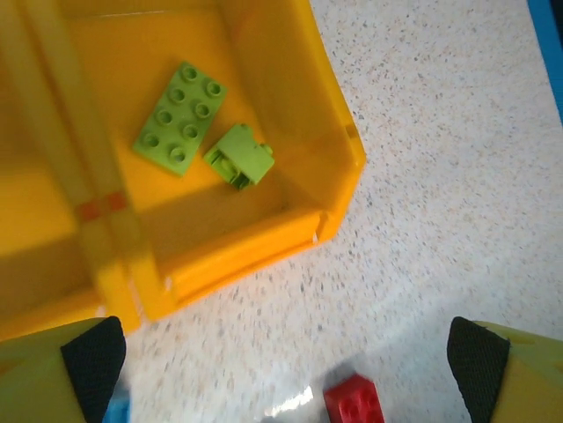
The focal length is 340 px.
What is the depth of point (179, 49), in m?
0.212
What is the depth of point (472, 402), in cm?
8.2
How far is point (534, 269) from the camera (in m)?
0.357
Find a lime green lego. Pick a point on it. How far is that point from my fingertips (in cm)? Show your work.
Where the fingertips would meet: at (286, 337), depth ≈ 9.3 cm
Lime green lego: at (180, 119), depth ≈ 20.2 cm
Ahead = object depth - fingertip depth = 20.2 - 9.3 = 10.9 cm
Right of the fingertips ≈ -6.1 cm
Down from the fingertips ≈ -8.8 cm
Distance = sqrt(ahead^2 + right^2 + down^2) = sqrt(10.9^2 + (-6.1)^2 + (-8.8)^2) = 15.3 cm
